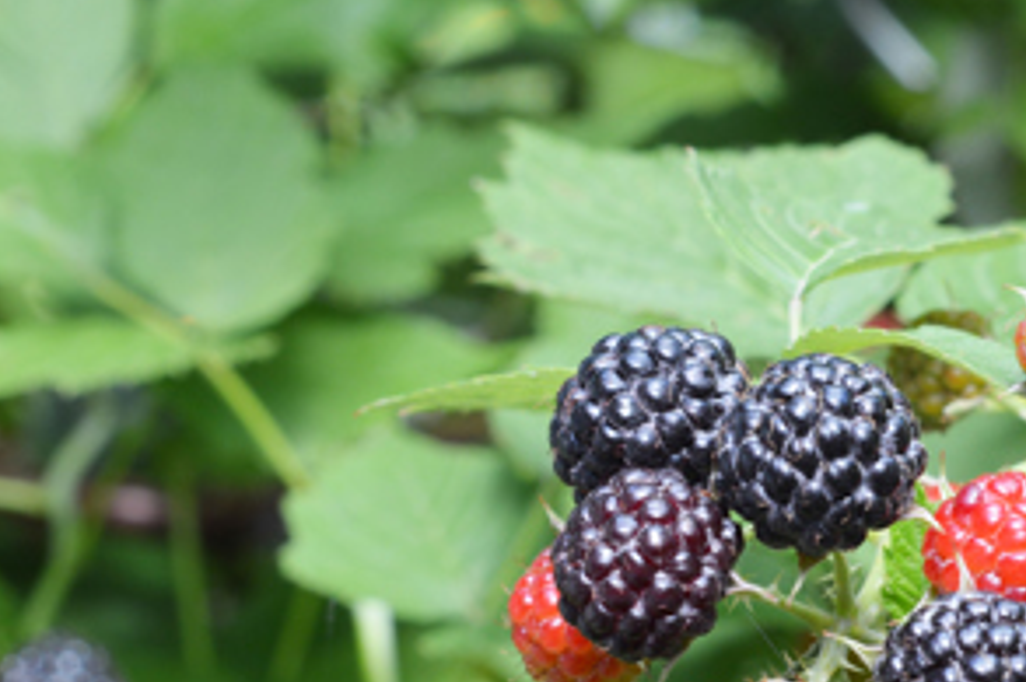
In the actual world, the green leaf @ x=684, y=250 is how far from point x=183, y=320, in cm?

About 10.1 centimeters

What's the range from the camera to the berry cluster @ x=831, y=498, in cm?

About 15.0 centimeters

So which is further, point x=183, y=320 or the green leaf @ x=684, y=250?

Point x=183, y=320

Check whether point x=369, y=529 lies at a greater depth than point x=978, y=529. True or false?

True

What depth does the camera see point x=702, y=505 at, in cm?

About 15.5 centimeters

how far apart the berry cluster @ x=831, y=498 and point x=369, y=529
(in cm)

About 10.4 centimeters

